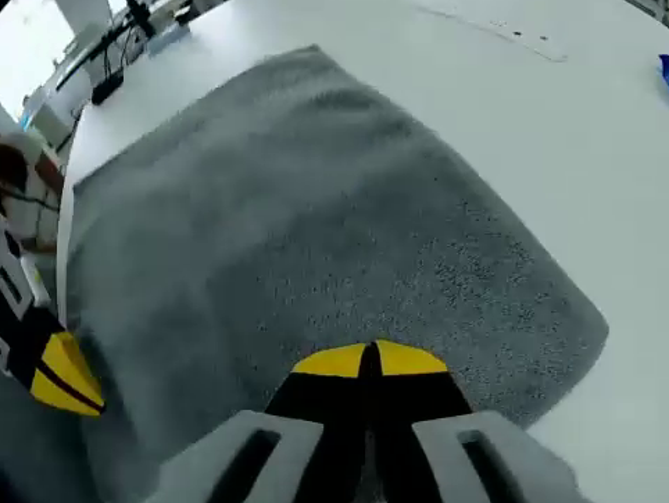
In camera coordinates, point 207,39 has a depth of 0.379 m.
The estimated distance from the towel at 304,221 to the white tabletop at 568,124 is 0.208 m.
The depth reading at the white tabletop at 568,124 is 0.153 m.
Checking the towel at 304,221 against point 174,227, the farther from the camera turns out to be point 174,227.
